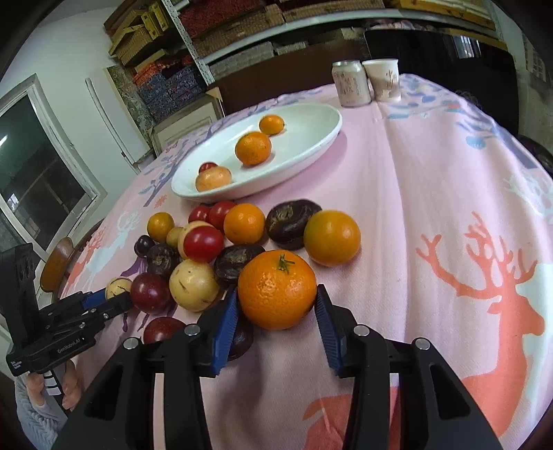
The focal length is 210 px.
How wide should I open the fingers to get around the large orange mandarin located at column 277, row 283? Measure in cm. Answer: The large orange mandarin located at column 277, row 283: about 4.1cm.
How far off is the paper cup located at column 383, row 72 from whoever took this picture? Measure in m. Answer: Its depth is about 0.260m.
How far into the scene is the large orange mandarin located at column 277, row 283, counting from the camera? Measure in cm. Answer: Maybe 10.2cm.
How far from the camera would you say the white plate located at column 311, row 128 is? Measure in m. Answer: Roughly 0.286m.
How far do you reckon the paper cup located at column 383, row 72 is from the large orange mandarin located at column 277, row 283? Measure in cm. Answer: The distance is about 39.9cm.
